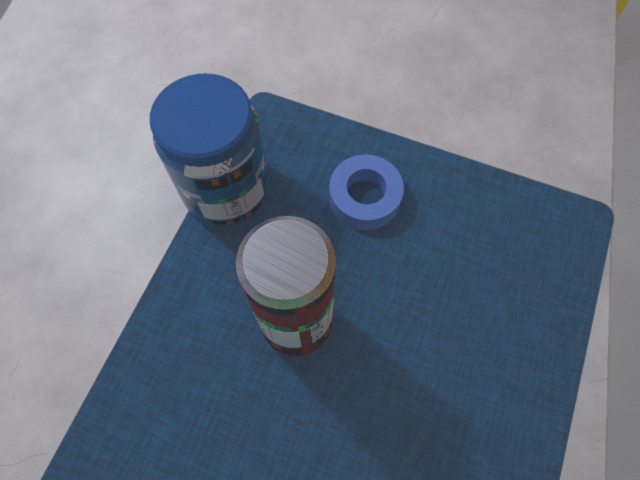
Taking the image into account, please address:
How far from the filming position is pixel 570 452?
0.371 metres

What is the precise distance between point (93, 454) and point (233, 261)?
6.54 inches

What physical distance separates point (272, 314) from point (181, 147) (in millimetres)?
130

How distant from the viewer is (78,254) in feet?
1.412

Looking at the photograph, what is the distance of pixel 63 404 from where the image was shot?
1.265 feet

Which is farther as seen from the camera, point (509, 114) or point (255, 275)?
point (509, 114)

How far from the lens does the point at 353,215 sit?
0.421 m

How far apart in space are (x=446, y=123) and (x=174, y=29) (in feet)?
0.898

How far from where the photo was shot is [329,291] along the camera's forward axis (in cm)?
29.4

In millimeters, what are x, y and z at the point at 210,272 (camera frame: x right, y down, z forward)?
(-86, 25, 423)

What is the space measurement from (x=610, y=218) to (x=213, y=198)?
0.317m

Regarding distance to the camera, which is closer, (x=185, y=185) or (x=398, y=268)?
(x=185, y=185)

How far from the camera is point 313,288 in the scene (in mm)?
278

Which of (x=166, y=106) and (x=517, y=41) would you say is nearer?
(x=166, y=106)

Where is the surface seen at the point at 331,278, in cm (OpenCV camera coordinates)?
(0.6, 2.0, 28.4)

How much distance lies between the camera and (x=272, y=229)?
29.1 cm

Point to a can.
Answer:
[289,282]

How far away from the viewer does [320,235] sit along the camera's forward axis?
0.289 meters
